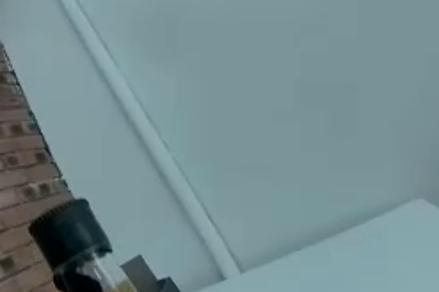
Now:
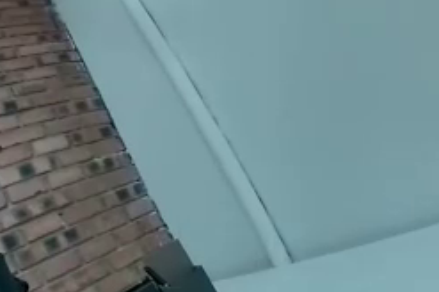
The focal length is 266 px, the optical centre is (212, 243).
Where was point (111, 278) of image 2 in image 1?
out of view
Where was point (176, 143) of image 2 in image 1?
[121, 167]
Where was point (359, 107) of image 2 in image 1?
[298, 132]
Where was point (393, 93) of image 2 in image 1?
[325, 120]
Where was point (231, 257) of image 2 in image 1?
[185, 272]
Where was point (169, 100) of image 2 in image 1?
[116, 125]
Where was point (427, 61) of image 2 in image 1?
[351, 94]
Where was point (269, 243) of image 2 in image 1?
[219, 256]
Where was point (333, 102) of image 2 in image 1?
[275, 128]
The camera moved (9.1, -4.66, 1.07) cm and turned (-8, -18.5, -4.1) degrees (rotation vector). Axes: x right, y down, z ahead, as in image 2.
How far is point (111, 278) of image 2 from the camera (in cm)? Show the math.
Same point in image 1: out of view, so can't triangulate
Depth by eye ~ 75.3 cm
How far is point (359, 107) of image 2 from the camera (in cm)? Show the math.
Same point in image 1: (298, 132)
Lens distortion: too large to triangulate
Depth by eye ~ 35.1 cm
